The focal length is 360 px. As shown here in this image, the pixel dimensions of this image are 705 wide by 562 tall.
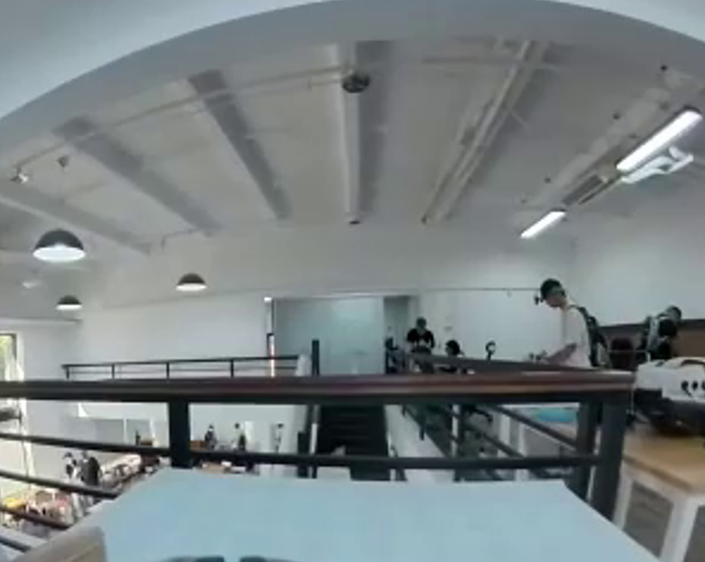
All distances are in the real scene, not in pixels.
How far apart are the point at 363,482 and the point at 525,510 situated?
36.0 centimetres

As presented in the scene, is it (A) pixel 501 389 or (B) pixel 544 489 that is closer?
(B) pixel 544 489

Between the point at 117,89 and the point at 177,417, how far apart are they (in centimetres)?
131.6

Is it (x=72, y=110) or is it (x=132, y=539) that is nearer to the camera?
(x=132, y=539)

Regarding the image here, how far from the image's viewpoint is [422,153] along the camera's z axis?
5.18m

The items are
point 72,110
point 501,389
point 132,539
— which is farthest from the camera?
point 72,110

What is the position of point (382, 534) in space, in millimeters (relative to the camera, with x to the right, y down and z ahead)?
(77, 421, 534)

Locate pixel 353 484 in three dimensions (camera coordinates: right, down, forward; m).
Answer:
(0.026, 0.464, 0.764)

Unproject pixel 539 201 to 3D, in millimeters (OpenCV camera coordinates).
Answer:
(3080, -1375, 6183)

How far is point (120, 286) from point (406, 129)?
5.42 metres

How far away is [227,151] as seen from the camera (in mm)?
4436

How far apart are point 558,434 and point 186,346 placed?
5871 millimetres

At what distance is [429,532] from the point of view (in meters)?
0.55

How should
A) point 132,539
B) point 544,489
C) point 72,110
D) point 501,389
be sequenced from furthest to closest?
1. point 72,110
2. point 501,389
3. point 544,489
4. point 132,539

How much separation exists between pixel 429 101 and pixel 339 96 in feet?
3.26

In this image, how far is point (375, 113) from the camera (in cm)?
423.5

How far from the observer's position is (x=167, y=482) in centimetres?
67.2

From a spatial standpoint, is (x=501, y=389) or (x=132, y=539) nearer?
(x=132, y=539)

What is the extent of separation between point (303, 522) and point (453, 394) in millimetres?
533

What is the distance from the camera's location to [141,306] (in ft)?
19.26

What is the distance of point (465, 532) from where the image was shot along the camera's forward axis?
0.55 metres

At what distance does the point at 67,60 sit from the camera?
3.715 feet

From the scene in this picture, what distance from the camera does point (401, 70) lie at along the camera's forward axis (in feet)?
11.65
